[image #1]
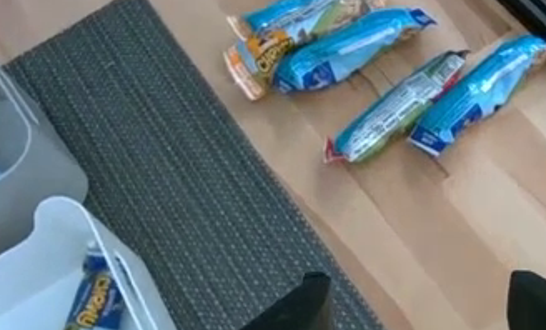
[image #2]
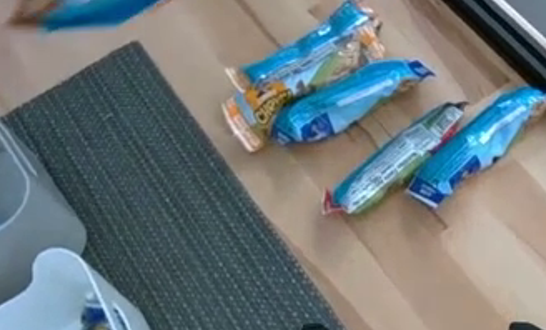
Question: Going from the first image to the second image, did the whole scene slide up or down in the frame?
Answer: down

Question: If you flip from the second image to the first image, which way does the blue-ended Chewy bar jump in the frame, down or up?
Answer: up

